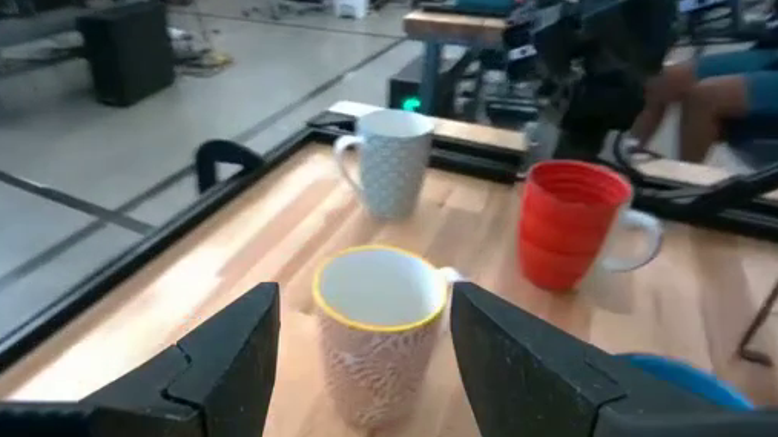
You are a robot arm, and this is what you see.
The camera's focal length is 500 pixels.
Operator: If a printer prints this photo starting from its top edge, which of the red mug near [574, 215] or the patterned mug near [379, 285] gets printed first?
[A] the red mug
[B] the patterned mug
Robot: [A]
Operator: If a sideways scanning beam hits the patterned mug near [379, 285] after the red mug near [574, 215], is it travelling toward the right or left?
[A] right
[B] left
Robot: [B]
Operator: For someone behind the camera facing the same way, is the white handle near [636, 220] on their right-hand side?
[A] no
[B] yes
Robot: [B]
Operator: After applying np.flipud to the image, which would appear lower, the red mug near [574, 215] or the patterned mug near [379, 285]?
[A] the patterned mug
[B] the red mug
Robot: [B]
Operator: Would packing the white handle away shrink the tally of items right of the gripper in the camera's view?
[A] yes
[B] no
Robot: [A]
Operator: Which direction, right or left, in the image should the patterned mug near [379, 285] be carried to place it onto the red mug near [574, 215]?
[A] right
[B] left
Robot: [A]
